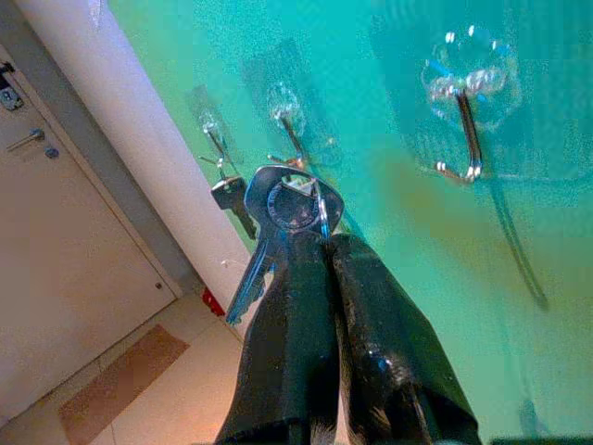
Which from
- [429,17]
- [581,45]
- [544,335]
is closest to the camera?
[581,45]

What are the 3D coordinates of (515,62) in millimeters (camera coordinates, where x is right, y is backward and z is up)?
(51, -85, 37)

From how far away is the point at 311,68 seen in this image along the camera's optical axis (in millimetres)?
142

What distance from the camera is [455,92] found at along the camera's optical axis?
100 mm

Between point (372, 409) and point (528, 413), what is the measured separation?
139 mm

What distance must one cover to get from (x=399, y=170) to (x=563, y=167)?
2.11 inches

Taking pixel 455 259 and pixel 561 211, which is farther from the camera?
pixel 455 259

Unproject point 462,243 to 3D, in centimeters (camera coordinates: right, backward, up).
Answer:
(6.0, -13.2, -0.8)

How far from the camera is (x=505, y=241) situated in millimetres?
117

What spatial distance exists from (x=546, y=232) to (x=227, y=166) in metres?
0.212

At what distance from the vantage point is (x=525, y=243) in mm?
111

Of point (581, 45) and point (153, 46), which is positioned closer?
point (581, 45)

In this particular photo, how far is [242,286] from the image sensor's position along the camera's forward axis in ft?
0.384

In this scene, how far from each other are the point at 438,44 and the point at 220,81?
142 millimetres

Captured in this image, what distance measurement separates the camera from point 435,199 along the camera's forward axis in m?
0.130

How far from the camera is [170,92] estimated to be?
0.293 meters

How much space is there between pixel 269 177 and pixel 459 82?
0.191ft

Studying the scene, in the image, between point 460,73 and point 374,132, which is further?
point 374,132

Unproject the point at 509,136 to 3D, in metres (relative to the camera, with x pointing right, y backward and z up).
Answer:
(0.056, -0.097, 0.022)

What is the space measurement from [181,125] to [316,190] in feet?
0.813

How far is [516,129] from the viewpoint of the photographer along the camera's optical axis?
0.094 metres

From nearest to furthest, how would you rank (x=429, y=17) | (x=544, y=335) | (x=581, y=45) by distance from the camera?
(x=581, y=45), (x=429, y=17), (x=544, y=335)

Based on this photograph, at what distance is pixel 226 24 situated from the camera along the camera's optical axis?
17.1cm
